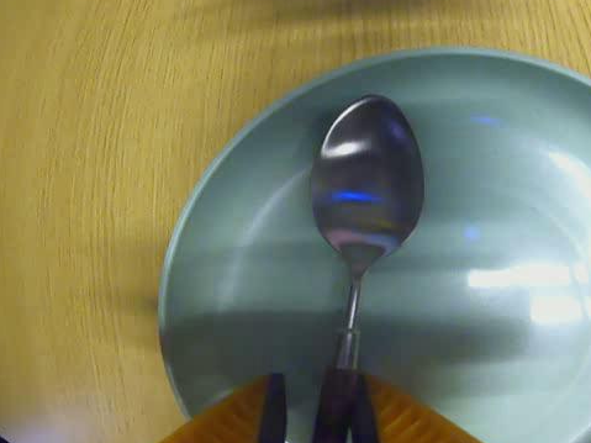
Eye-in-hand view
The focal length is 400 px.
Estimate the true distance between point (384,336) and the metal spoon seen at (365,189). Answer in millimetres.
Looks like 63 millimetres.
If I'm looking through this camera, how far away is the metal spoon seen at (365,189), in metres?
It's 0.135 metres away.
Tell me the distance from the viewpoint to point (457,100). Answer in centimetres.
13.0 centimetres from the camera.
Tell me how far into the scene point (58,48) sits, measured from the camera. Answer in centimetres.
Around 22.6 centimetres.
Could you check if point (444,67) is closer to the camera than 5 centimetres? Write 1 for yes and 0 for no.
0
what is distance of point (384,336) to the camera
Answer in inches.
5.6 inches from the camera.
